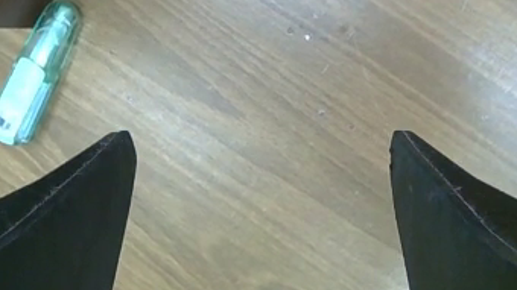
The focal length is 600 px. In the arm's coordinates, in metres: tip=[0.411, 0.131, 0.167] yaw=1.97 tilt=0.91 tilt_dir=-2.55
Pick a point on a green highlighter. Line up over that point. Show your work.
Green highlighter: at (17, 113)
Spot straight below the gripper: (345, 111)
Gap right in the image ≈ -0.178 m
Gap up in the image ≈ 0.000 m
Image right, in the arm's axes = (cos(yaw), sin(yaw)) = (cos(1.97), sin(1.97)) = (-0.389, 0.921)
Image up, in the arm's axes = (-sin(yaw), cos(yaw)) = (-0.921, -0.389)
Move = gap right * image right + gap up * image up = -0.178 * (-0.389, 0.921) + 0.000 * (-0.921, -0.389) = (0.069, -0.164) m
New position = tip + move = (0.411, 0.131) + (0.069, -0.164) = (0.480, -0.033) m
Distance to move = sqrt(0.069^2 + (-0.164)^2) = 0.178 m
Already lined up (within 0.02 m)? 0.178 >= 0.02, so no
